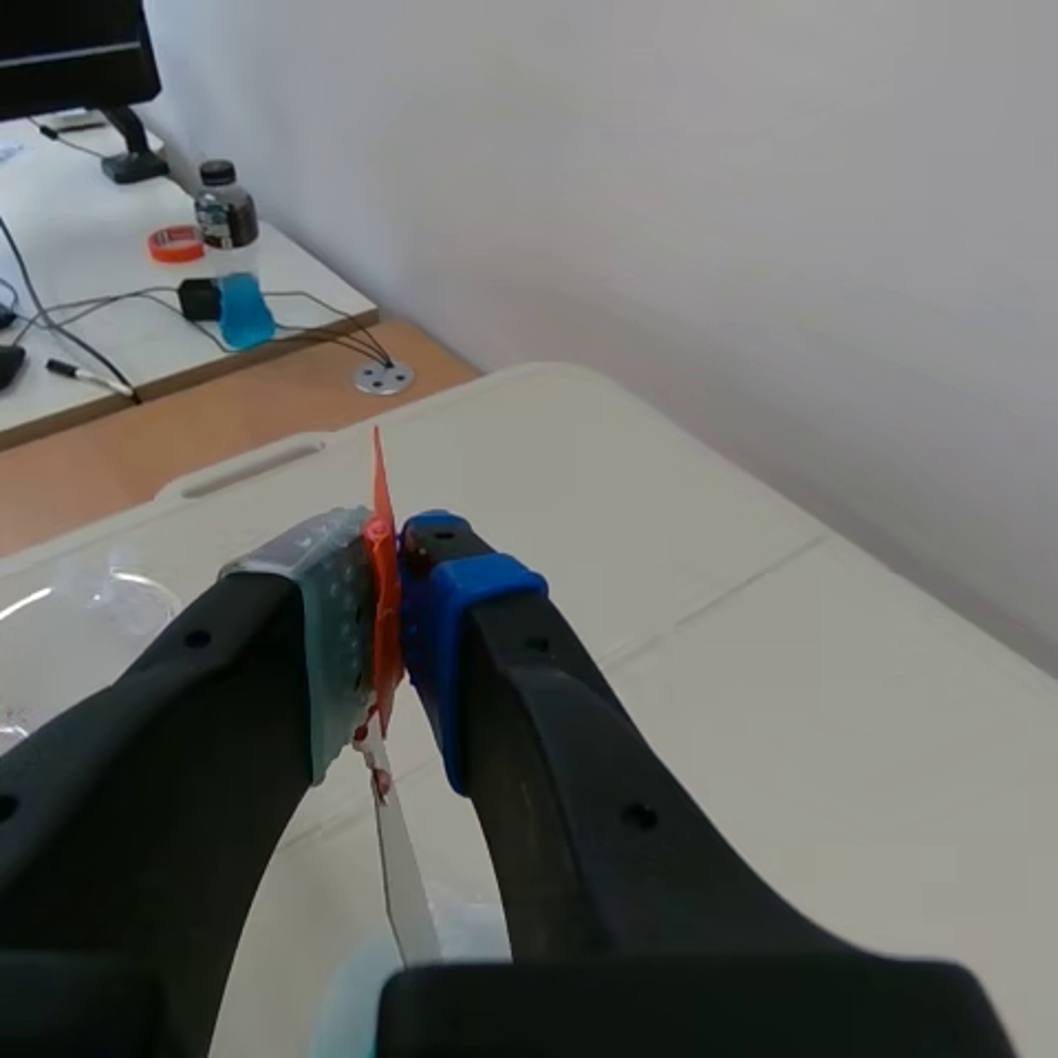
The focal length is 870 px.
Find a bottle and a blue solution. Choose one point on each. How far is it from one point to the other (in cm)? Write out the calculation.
Bottle: at (225, 210), depth ≈ 99.0 cm
Blue solution: at (245, 318), depth ≈ 109.3 cm
Gap in the image plane ≈ 10.1 cm
Depth gap = 109.3 − 99.0 = 10.3 cm
Distance = √(gap in the image plane² + depth gap²) = √(10.1² + 10.3²) = 14.4 cm
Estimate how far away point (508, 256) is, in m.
0.932
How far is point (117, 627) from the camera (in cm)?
40.3
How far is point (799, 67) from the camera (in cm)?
58.0
